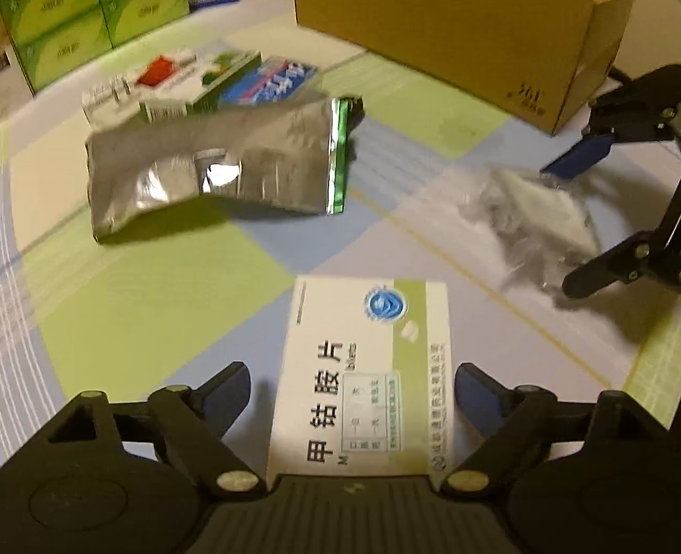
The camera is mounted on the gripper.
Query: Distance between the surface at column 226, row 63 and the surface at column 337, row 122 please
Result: The distance from the surface at column 226, row 63 to the surface at column 337, row 122 is 139 mm.
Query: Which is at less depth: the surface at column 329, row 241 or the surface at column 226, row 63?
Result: Of the surface at column 226, row 63 and the surface at column 329, row 241, the one nearer the lens is the surface at column 329, row 241.
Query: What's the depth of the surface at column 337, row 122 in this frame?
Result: The distance between the lens and the surface at column 337, row 122 is 243 mm.
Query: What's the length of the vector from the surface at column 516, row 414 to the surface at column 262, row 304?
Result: In the real scene, the surface at column 516, row 414 and the surface at column 262, row 304 are separated by 148 mm, point to point.
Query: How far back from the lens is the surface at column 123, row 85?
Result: The surface at column 123, row 85 is at a depth of 303 mm.
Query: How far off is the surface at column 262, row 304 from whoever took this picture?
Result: The surface at column 262, row 304 is at a depth of 204 mm.
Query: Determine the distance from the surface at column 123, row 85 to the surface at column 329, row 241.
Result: The Euclidean distance from the surface at column 123, row 85 to the surface at column 329, row 241 measures 269 mm.
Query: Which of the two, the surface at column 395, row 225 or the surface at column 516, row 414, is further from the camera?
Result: Between the surface at column 516, row 414 and the surface at column 395, row 225, the one that lies farther from the camera is the surface at column 395, row 225.
